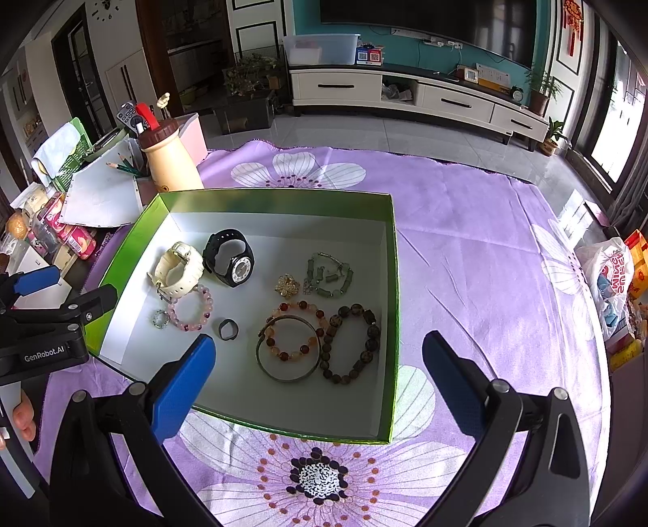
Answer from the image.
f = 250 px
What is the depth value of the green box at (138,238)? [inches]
9.1 in

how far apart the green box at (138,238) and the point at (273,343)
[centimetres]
19.7 cm

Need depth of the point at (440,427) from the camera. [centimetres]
16.2 cm

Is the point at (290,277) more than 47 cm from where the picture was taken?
No

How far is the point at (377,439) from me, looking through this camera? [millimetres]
112 mm

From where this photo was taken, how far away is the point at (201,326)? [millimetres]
226 mm

